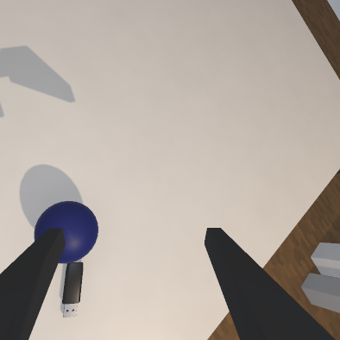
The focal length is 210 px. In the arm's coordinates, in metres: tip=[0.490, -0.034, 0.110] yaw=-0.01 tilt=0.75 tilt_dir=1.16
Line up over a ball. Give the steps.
Ball: pixel (73, 227)
Where the gripper would land if lowered vertically: (96, 230)
Offset right in the image ~ -0.028 m
Offset up in the image ~ 0.004 m
Image right, in the arm's axes = (cos(yaw), sin(yaw)) = (cos(-0.01), sin(-0.01)) = (1.000, -0.010)
Image up, in the arm's axes = (-sin(yaw), cos(yaw)) = (0.010, 1.000)
Move = offset right * image right + offset up * image up = -0.028 * (1.000, -0.010) + 0.004 * (0.010, 1.000) = (-0.028, 0.004) m
Target = tip + move = (0.490, -0.034) + (-0.028, 0.004) = (0.462, -0.030) m
Length of the move = sqrt((-0.028)**2 + 0.004**2) = 0.028 m
Already lined up (within 0.02 m)? 0.028 >= 0.02, so no
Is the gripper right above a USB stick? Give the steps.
USB stick: pixel (72, 288)
Where the gripper would land if lowered vertically: (96, 230)
Offset right in the image ~ -0.022 m
Offset up in the image ~ -0.055 m
Image right, in the arm's axes = (cos(yaw), sin(yaw)) = (cos(-0.01), sin(-0.01)) = (1.000, -0.010)
Image up, in the arm's axes = (-sin(yaw), cos(yaw)) = (0.010, 1.000)
Move = offset right * image right + offset up * image up = -0.022 * (1.000, -0.010) + (-0.055) * (0.010, 1.000) = (-0.023, -0.055) m
Target = tip + move = (0.490, -0.034) + (-0.023, -0.055) = (0.467, -0.089) m
Length of the move = sqrt((-0.023)**2 + (-0.055)**2) = 0.060 m
Lined up (within 0.02 m)? 0.060 >= 0.02, so no
